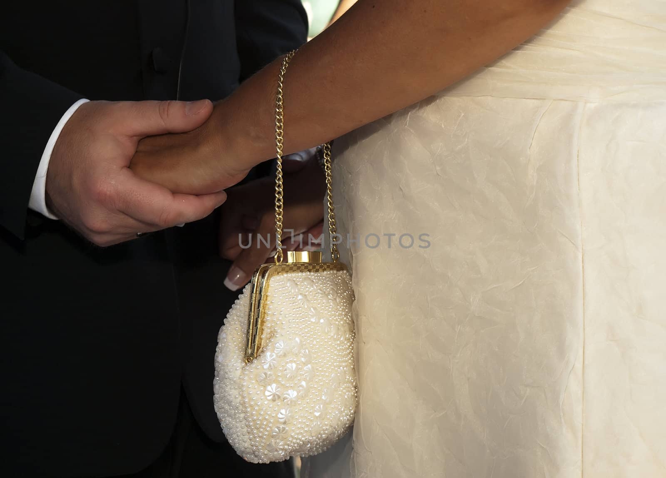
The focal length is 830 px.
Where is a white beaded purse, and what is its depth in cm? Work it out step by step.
Location: (289, 348)
Opposite edges: (279, 458), (293, 52)
Apparent size = sqrt((293 - 279)^2 + (458 - 52)^2) = 406 px
Physical size: about 25.5 cm
Depth = focal length * physical size / apparent size = 830 * 25.5 / 406 = 52.1 cm
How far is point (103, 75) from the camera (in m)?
0.64
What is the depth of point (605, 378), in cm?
44.4
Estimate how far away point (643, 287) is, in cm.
44.3
